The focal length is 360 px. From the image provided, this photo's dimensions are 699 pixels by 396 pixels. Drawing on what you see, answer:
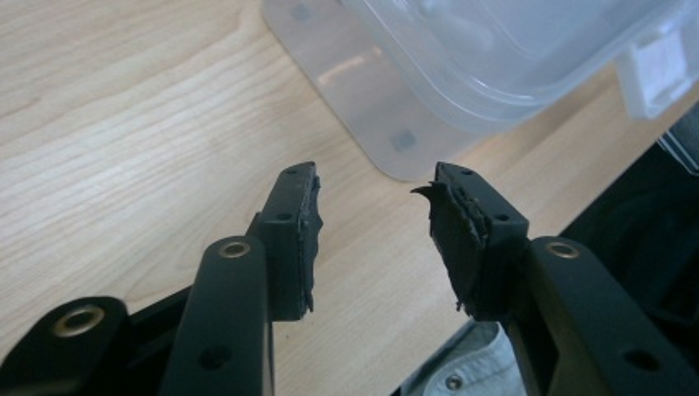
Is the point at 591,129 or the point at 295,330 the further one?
the point at 591,129

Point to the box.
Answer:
(495, 56)

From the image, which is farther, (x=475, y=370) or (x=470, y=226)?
(x=475, y=370)

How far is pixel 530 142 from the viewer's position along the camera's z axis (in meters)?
0.267

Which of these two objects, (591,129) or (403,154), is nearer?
(403,154)

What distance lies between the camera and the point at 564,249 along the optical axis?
0.242ft

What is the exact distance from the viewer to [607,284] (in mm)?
63

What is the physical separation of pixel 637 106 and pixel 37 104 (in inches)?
13.62

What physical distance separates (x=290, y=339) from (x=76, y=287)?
0.381 ft

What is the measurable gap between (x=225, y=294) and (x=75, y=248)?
18.1 cm

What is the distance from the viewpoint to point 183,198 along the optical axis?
20.9 cm

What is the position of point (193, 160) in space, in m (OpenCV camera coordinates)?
(-0.094, -0.023, 0.216)

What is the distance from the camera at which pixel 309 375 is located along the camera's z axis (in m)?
0.197

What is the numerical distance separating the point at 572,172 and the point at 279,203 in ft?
0.851

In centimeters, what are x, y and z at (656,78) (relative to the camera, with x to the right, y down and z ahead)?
(18.5, -7.2, 21.3)

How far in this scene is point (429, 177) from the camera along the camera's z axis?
0.243 meters

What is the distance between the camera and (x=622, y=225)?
0.312 m

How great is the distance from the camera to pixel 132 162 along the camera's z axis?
0.209 m
